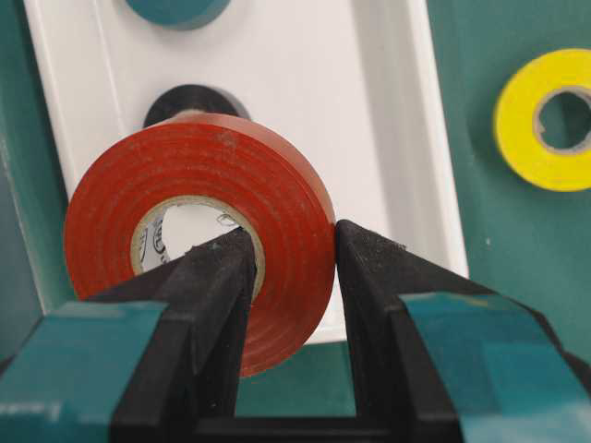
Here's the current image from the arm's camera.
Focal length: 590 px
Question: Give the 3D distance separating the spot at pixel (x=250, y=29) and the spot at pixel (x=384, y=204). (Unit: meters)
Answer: About 0.13 m

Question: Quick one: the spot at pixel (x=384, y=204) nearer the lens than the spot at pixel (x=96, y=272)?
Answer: Nope

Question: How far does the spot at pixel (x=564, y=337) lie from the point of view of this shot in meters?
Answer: About 0.09 m

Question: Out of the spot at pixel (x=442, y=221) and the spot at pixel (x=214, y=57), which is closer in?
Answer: The spot at pixel (x=442, y=221)

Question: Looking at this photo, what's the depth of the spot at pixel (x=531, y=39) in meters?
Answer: About 0.32 m

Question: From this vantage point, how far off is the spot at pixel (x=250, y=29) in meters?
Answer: About 0.35 m

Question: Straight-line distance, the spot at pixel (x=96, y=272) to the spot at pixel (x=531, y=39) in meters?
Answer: About 0.29 m

